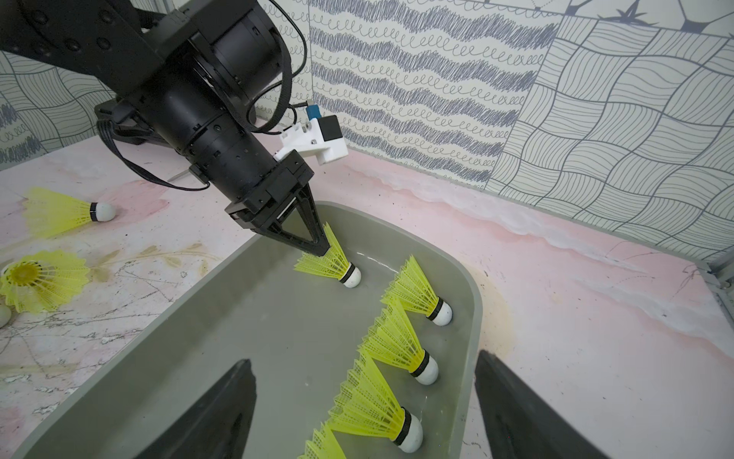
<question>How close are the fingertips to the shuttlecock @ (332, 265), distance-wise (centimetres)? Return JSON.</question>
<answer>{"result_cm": 22.6}</answer>
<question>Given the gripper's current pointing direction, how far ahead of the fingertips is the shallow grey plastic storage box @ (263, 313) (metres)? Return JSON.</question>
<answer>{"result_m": 0.161}</answer>
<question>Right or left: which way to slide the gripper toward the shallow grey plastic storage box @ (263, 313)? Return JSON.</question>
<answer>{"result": "left"}</answer>
